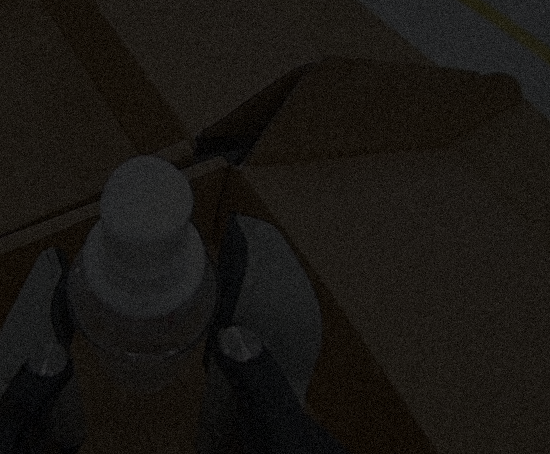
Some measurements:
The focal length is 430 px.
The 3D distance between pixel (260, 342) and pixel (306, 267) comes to 9.9 centimeters.
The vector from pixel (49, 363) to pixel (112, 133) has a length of 23.9 centimeters.
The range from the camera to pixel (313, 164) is 23.8 centimeters.
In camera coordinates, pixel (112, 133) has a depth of 28.6 centimeters.
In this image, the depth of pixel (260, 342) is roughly 9.2 centimeters.
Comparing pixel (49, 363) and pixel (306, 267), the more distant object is pixel (306, 267).
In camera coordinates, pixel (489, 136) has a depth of 35.1 centimeters.
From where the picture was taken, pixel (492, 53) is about 153.2 centimeters away.
